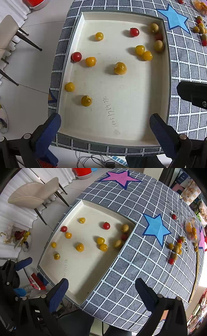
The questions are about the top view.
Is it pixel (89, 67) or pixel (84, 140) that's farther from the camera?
Looks like pixel (89, 67).

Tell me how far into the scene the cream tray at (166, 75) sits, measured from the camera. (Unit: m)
It's roughly 0.188 meters from the lens.

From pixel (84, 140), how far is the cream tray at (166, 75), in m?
That's roughly 0.203 meters.

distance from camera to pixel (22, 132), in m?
The camera is 0.777 meters from pixel (22, 132).

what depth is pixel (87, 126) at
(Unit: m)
0.202 meters or so.

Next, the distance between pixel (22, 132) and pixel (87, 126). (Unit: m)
Around 1.070 meters.

